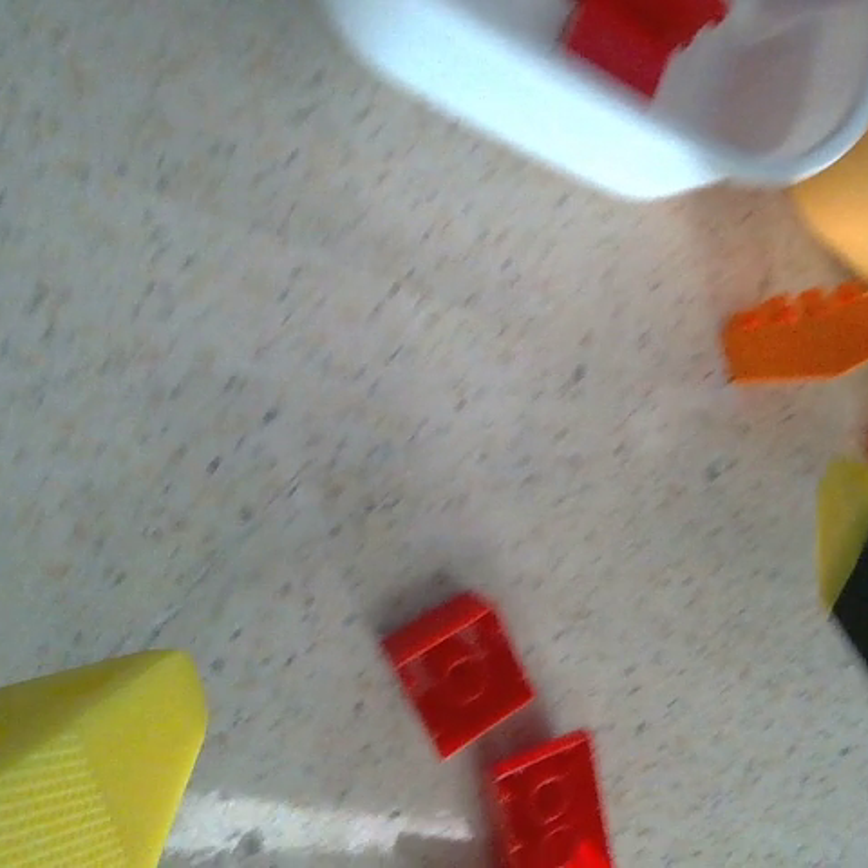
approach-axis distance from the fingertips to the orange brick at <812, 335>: 5 inches
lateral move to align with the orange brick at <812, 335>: right 3 inches
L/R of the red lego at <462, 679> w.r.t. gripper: left
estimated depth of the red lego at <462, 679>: 8 inches
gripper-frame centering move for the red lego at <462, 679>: left 1 inch, down 3 inches
